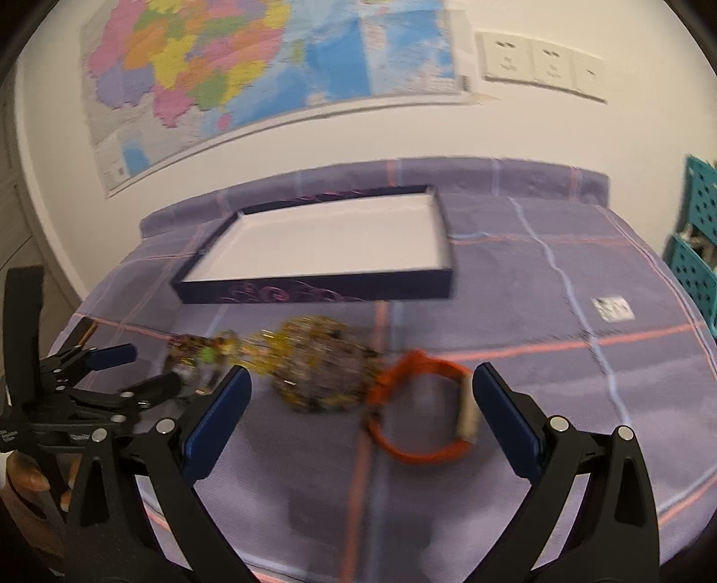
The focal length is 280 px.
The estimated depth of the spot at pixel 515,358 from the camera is 0.165 metres.
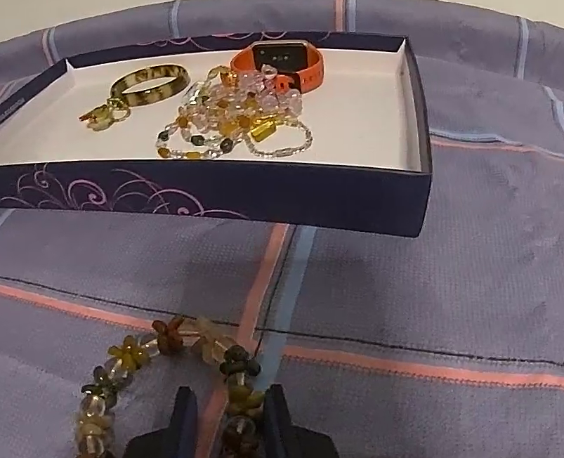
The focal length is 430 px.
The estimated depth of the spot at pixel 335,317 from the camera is 0.148 metres.
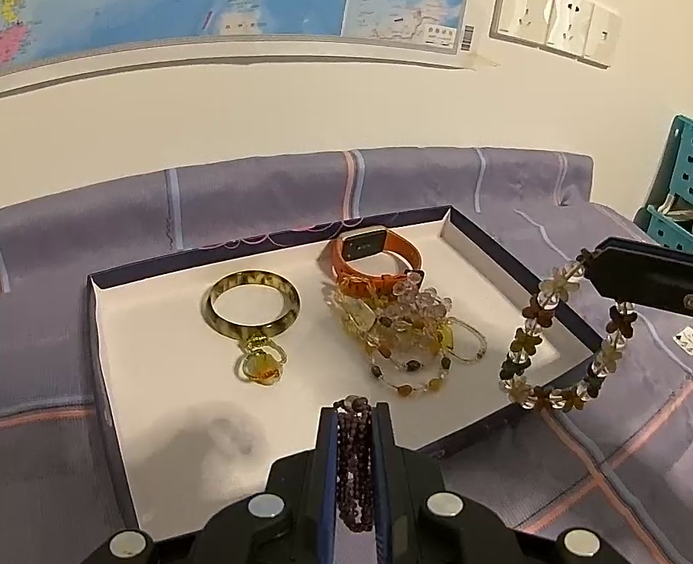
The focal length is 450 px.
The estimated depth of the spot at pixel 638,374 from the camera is 0.284 metres.
